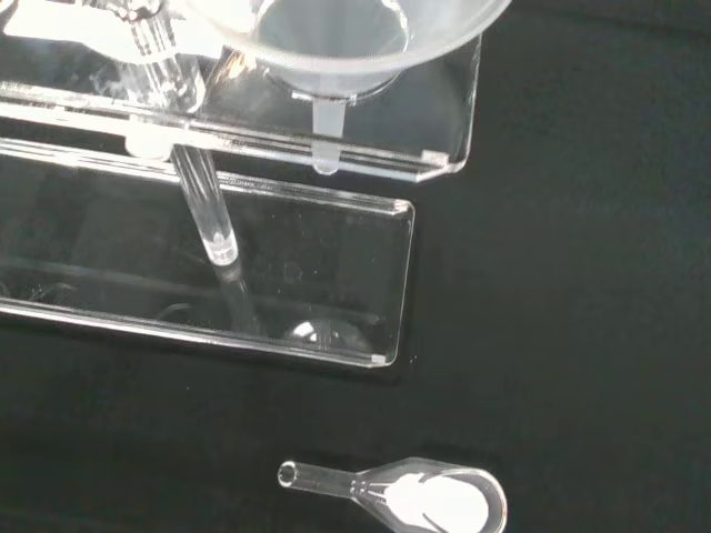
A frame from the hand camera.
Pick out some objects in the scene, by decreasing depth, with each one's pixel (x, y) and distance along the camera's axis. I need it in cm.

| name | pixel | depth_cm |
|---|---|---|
| clear acrylic rack | [147, 240] | 36.9 |
| clear glass flask | [411, 494] | 32.2 |

